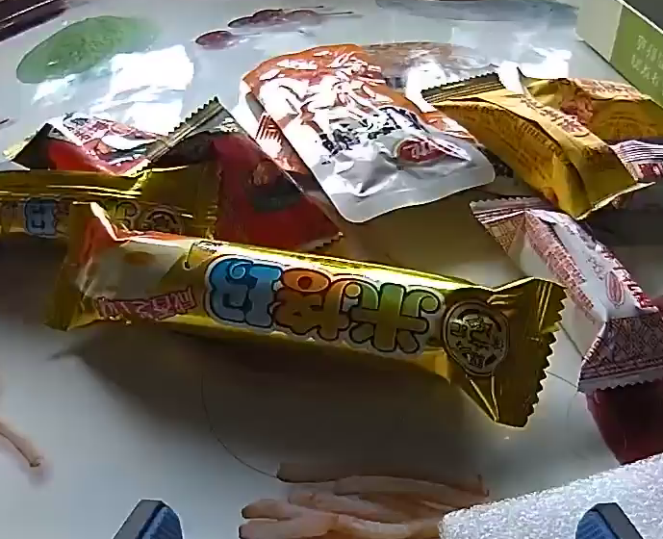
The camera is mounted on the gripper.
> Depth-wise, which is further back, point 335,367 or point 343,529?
point 335,367
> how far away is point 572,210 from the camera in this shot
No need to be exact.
6 inches
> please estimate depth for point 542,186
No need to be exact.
7 inches
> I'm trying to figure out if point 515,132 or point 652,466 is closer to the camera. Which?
point 652,466
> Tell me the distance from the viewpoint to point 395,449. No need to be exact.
5 inches
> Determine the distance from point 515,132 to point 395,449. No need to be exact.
4 inches
